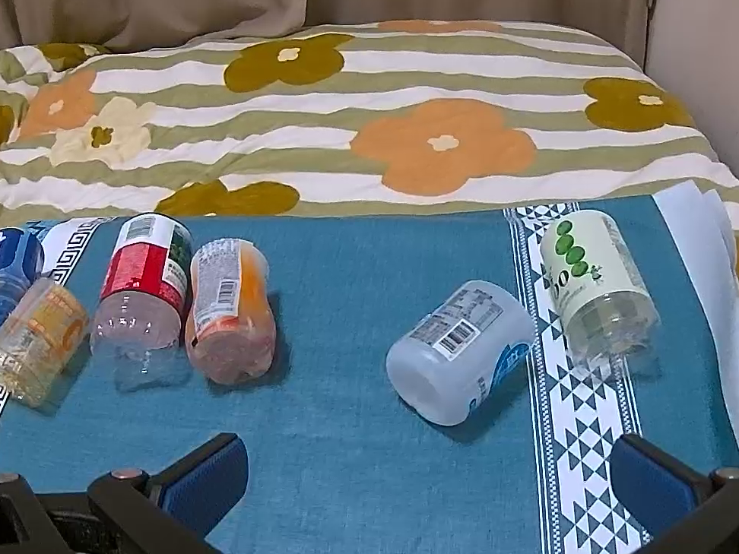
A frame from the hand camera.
If the white cup at pixel 460,351 is tapped gently on its right side as the camera sees it, so it shifts a bit, are the green-dotted cup at pixel 599,286 and the white cup at pixel 460,351 closer together or further apart afterwards?
=> further apart
In Hebrew reading order, which of the white cup at pixel 460,351 or the green-dotted cup at pixel 599,286 would be read last?
=> the white cup
